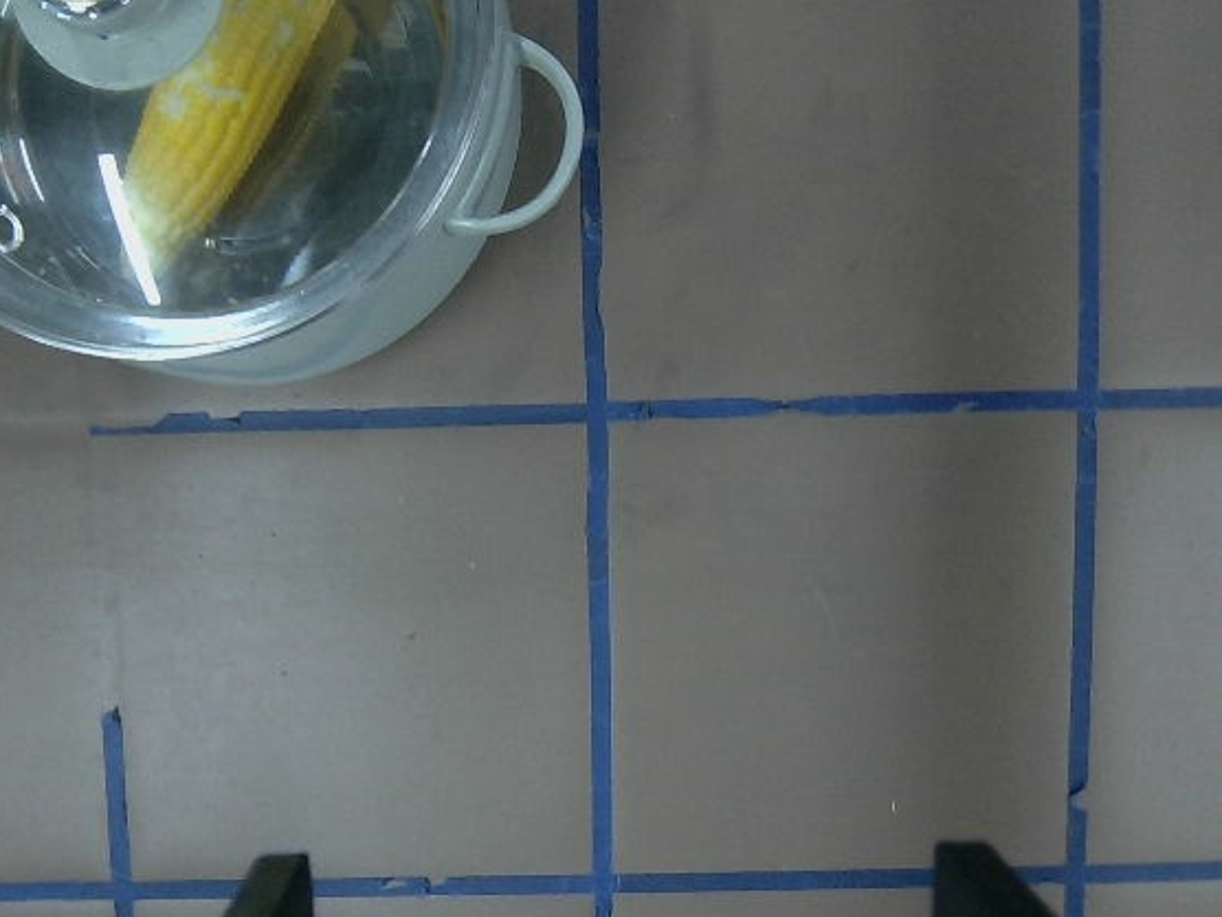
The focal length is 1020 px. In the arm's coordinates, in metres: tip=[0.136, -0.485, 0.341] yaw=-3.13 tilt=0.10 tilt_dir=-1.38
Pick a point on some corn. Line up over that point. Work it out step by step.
Corn: at (212, 115)
Where the gripper would land: (580, 605)
Error right in the image ≈ -0.145 m
Error up in the image ≈ 0.211 m
Image right, in the arm's axes = (cos(yaw), sin(yaw)) = (cos(-3.13), sin(-3.13)) = (-1.000, -0.012)
Image up, in the arm's axes = (-sin(yaw), cos(yaw)) = (0.012, -1.000)
Move = error right * image right + error up * image up = -0.145 * (-1.000, -0.012) + 0.211 * (0.012, -1.000) = (0.148, -0.209) m
Target = tip + move = (0.136, -0.485) + (0.148, -0.209) = (0.284, -0.694) m
Distance to move = sqrt(0.148^2 + (-0.209)^2) = 0.256 m
Lined up to begin with (within 0.02 m)? 0.256 >= 0.02, so no
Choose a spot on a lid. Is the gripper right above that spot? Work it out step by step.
Lid: at (143, 166)
Where the gripper would land: (580, 605)
Error right in the image ≈ -0.174 m
Error up in the image ≈ 0.193 m
Image right, in the arm's axes = (cos(yaw), sin(yaw)) = (cos(-3.13), sin(-3.13)) = (-1.000, -0.012)
Image up, in the arm's axes = (-sin(yaw), cos(yaw)) = (0.012, -1.000)
Move = error right * image right + error up * image up = -0.174 * (-1.000, -0.012) + 0.193 * (0.012, -1.000) = (0.176, -0.191) m
Target = tip + move = (0.136, -0.485) + (0.176, -0.191) = (0.312, -0.676) m
Distance to move = sqrt(0.176^2 + (-0.191)^2) = 0.260 m
Lined up (within 0.02 m)? 0.260 >= 0.02, so no
